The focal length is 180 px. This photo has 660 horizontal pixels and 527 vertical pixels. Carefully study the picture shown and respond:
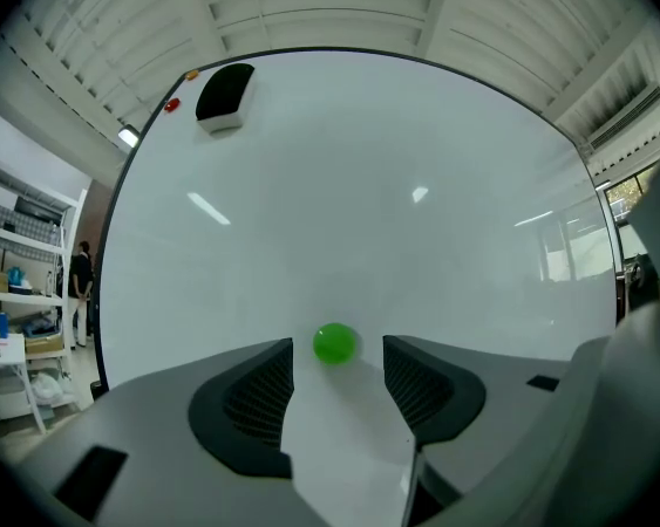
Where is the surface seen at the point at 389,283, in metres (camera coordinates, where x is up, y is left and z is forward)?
(-0.017, -0.048, 0.137)

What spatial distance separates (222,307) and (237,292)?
19 millimetres

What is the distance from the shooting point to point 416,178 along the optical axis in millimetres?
152

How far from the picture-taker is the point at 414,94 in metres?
0.176

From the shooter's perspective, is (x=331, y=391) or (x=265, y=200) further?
(x=265, y=200)

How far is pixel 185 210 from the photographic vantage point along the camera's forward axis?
14.8 cm

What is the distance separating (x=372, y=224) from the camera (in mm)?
145

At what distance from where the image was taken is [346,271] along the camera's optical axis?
13.9 cm

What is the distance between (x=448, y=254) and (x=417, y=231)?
1.42 inches

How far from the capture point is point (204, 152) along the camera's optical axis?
159 millimetres

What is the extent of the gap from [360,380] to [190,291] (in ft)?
0.529

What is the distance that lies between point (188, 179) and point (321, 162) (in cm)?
14.8

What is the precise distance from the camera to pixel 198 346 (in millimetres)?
129

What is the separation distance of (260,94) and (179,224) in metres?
0.201

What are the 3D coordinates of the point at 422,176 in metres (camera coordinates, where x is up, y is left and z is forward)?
(0.088, -0.093, 0.153)

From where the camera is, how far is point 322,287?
13.7 centimetres

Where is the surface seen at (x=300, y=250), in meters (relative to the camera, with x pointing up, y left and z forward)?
(0.011, 0.024, 0.141)

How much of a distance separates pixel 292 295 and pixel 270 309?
2.1 cm

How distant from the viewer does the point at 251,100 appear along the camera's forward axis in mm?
170

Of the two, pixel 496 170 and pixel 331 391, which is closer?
pixel 331 391
